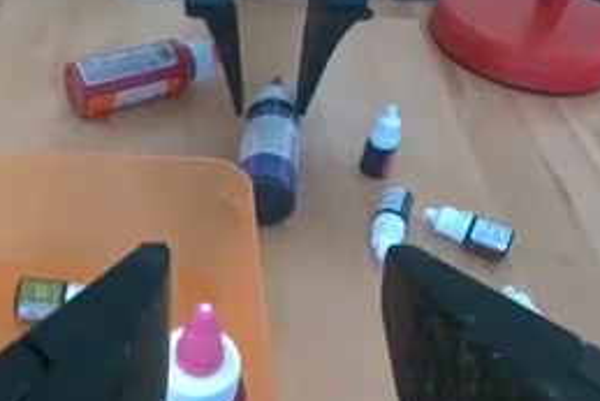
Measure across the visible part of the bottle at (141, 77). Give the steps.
True size ≈ 3.5 cm
Opposite edges: (134, 47), (148, 101)
Size in pixels = √((148 - 134)² + (101 - 47)²) = 56 px
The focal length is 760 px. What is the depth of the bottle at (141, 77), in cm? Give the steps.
Depth = focal length · true size / size in pixels = 760 · 3.5 / 56 = 47.5 cm
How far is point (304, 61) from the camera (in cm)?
45.4
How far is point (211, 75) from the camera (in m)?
0.528
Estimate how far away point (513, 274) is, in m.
0.412
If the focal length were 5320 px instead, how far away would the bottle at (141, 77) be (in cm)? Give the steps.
Depth = focal length · true size / size in pixels = 5320 · 3.5 / 56 = 332.5 cm
